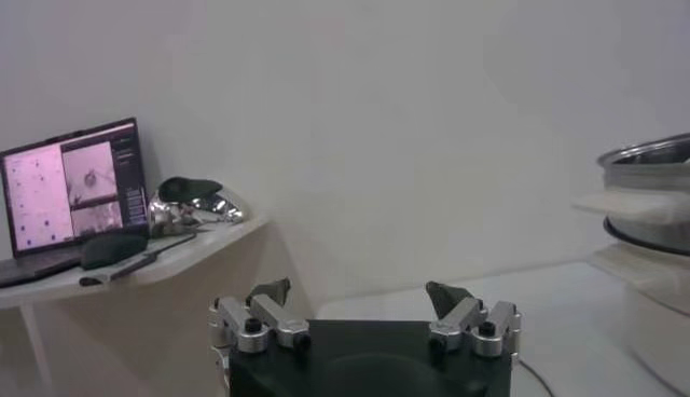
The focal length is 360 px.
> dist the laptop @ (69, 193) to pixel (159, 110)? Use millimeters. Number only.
266
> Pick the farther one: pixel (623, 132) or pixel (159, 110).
pixel (159, 110)
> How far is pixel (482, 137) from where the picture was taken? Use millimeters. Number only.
659
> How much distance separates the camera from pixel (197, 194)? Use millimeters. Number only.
684
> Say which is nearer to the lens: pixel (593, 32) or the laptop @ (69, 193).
pixel (593, 32)
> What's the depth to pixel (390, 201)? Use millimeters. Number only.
703
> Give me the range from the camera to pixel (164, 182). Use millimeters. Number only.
678
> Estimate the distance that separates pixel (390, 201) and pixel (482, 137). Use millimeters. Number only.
208
